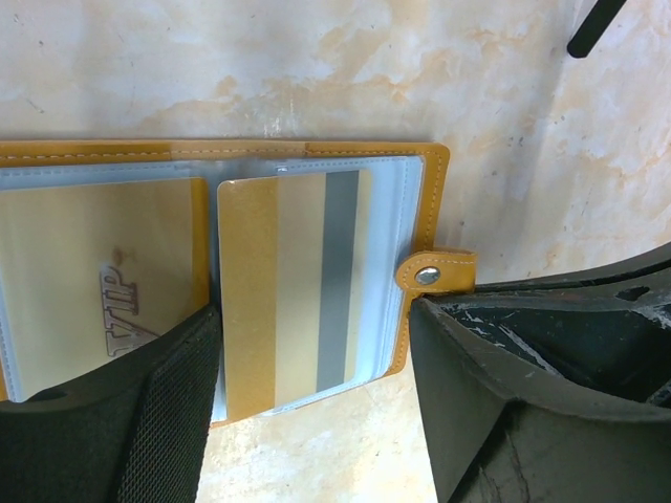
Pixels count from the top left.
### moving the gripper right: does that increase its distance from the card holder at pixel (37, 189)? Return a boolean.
true

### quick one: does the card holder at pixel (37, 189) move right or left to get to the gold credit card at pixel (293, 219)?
right

